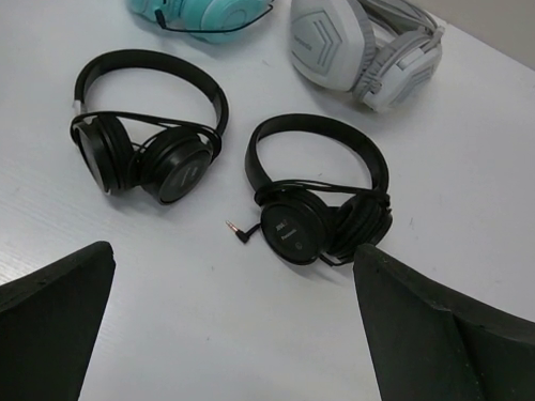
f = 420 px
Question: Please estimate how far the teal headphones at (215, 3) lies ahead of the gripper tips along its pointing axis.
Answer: ~13.6 inches

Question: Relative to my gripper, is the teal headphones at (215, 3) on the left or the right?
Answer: left

